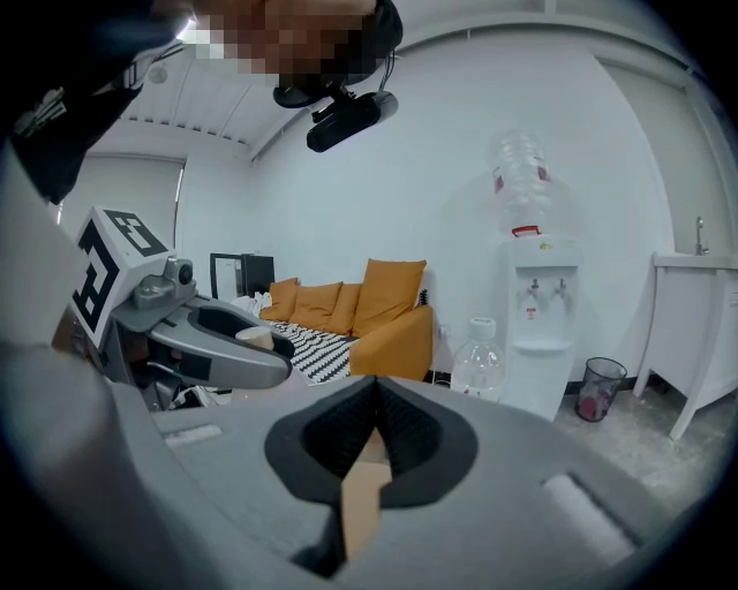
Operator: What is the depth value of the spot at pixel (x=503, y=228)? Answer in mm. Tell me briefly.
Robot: 673mm.
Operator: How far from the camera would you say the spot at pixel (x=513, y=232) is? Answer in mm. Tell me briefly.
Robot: About 615mm.
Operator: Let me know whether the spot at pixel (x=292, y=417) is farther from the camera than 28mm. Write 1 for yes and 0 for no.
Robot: 1
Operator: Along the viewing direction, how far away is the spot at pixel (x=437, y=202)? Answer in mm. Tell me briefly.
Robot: Estimated at 996mm.
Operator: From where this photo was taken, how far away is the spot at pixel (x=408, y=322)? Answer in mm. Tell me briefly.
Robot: 761mm, roughly.
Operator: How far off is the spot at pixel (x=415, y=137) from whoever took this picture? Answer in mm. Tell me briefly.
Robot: Roughly 995mm.
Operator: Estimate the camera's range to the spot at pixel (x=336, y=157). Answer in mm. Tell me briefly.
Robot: I'd say 1388mm.
